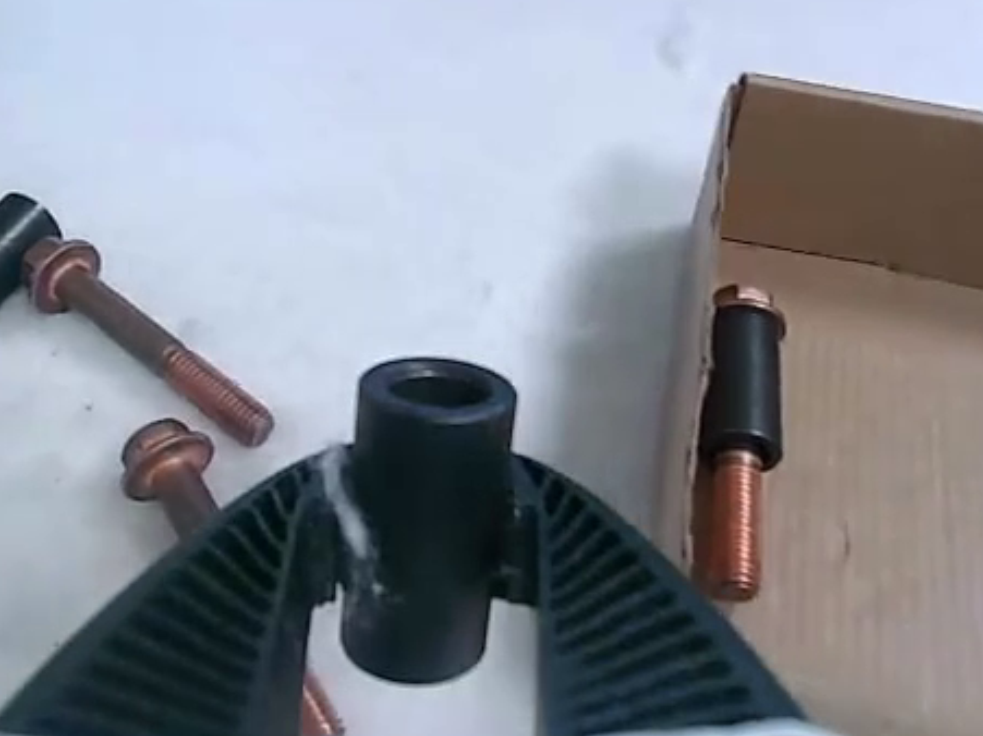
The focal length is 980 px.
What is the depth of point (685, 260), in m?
0.28
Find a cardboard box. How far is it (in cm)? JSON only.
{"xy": [899, 186], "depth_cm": 26.3}
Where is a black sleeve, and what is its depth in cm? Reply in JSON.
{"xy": [432, 427], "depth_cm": 11.5}
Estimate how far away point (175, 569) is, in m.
0.10
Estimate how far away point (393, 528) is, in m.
0.12
